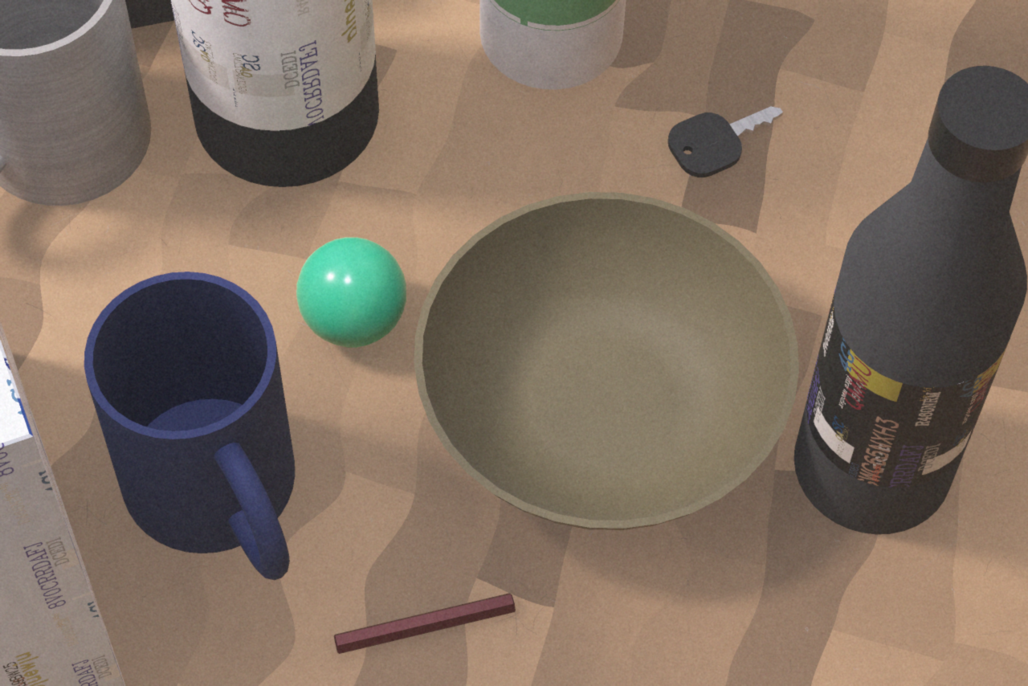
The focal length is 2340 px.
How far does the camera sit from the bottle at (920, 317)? roughly 73.9 centimetres
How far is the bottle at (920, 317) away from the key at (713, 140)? roughly 22.8 centimetres
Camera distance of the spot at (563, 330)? roughly 90.3 centimetres
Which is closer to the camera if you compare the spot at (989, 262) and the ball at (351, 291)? the spot at (989, 262)
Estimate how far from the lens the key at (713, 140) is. roughly 94.8 centimetres
